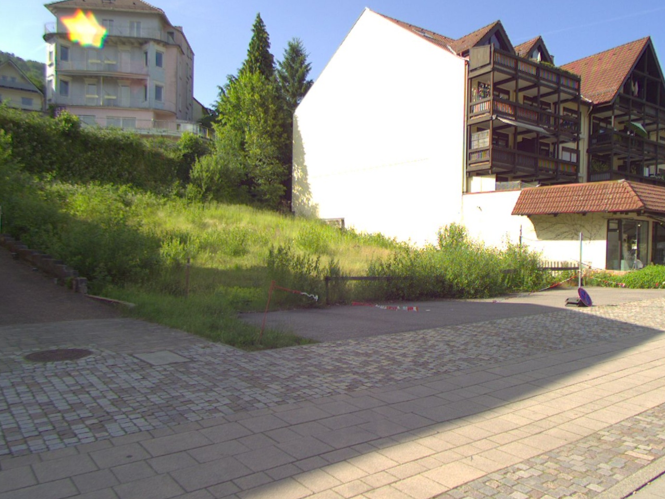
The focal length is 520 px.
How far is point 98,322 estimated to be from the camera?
9500 millimetres

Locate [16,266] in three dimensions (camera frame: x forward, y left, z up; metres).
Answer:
(15.10, 9.00, -0.48)

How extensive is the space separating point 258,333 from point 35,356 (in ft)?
9.80

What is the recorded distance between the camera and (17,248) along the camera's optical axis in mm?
16689

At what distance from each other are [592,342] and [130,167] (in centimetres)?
3612

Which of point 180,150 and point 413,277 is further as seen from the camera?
point 180,150

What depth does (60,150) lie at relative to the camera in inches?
1377

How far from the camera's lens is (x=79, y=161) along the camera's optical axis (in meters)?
35.7

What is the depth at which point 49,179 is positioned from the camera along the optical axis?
103 feet

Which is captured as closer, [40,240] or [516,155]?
[40,240]

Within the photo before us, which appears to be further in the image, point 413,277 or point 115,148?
point 115,148

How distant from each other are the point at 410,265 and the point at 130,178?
28417 millimetres

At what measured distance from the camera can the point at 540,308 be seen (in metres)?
13.1

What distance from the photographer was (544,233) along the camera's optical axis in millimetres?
27121

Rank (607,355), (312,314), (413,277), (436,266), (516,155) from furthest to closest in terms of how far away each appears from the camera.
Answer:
(516,155)
(436,266)
(413,277)
(312,314)
(607,355)

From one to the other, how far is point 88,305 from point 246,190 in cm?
3409

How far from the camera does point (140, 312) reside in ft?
33.8

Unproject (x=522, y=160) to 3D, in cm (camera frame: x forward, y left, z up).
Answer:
(3127, -1164, 518)

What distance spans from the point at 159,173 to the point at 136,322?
107 ft

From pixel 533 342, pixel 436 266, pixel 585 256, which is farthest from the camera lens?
pixel 585 256

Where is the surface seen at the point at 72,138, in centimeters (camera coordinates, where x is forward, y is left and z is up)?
(3587, 1759, 721)

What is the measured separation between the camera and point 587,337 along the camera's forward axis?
9.27 metres

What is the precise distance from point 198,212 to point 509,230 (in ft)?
58.4
